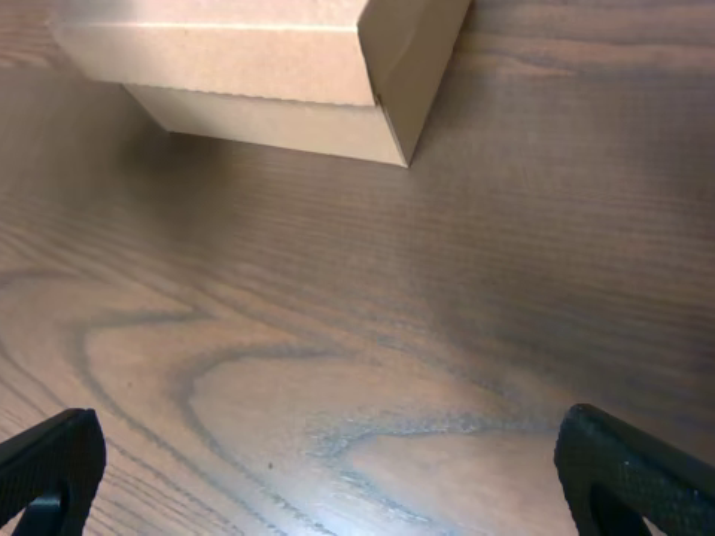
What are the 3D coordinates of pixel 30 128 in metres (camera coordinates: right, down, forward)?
(-0.291, -0.124, 0.407)

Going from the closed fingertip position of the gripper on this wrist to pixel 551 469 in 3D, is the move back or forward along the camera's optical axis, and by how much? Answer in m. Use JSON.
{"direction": "forward", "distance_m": 0.109}

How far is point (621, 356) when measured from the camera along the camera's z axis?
0.212 meters

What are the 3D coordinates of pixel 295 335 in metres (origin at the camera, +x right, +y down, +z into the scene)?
(-0.034, 0.036, 0.259)

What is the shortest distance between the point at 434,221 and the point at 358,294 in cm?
5.6

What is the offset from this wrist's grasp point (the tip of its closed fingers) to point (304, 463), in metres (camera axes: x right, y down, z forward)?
(-0.019, 0.061, 0.139)

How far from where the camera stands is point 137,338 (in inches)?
11.41

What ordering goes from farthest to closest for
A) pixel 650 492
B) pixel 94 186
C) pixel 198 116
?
pixel 94 186
pixel 198 116
pixel 650 492

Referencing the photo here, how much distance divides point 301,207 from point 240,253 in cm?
4.6

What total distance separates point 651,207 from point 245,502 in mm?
239

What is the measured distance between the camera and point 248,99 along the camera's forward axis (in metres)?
0.266

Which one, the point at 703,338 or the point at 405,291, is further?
the point at 405,291

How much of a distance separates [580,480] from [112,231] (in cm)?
32.8

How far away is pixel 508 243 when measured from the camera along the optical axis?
9.61 inches

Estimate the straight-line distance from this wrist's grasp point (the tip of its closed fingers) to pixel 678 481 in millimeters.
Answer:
57

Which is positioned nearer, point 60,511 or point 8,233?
point 60,511

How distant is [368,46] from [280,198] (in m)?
0.122

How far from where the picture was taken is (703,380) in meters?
0.201

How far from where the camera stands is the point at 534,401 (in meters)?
0.215

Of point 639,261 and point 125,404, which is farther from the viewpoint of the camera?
point 125,404

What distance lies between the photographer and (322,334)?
0.255 metres

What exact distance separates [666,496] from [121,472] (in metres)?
0.272

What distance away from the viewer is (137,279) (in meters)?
0.307

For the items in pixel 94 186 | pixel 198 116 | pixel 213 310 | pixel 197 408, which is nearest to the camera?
pixel 197 408

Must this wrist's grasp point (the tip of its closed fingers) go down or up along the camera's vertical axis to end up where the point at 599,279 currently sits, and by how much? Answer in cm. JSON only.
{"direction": "up", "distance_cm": 2.9}

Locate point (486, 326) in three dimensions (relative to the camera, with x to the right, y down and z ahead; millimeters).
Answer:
(60, 28, 232)

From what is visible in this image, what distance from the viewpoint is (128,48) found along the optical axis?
244 mm
